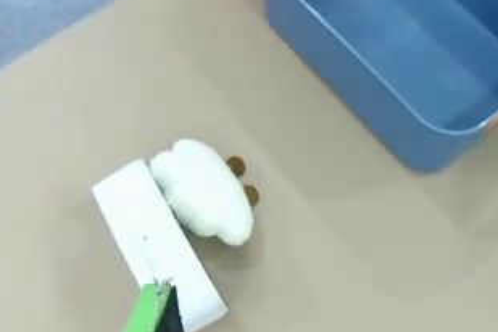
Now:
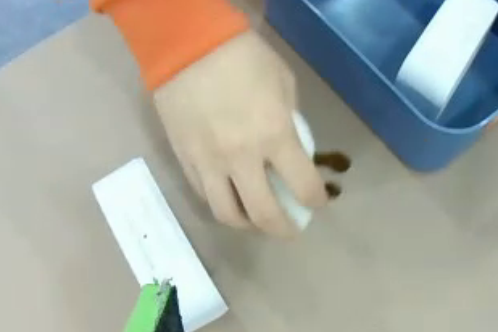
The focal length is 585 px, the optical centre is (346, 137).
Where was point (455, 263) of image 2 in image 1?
[454, 264]
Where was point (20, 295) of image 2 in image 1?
[20, 297]
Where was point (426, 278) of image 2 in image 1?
[425, 279]
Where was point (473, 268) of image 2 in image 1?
[471, 269]
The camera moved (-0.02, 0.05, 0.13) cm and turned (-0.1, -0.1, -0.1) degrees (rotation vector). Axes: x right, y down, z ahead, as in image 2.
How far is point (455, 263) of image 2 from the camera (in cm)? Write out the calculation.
Same point in image 1: (454, 264)
Lens distortion: small
Without the rotation = (454, 264) rotated by (0.1, 0.1, 0.1) degrees = (455, 263)
Parallax in x = 455 - 455 = 0 px, too small to triangulate
Estimated depth: about 50.0 cm
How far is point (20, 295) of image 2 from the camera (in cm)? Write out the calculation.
Same point in image 1: (20, 297)
Lens distortion: too large to triangulate
Estimated depth: about 43.8 cm
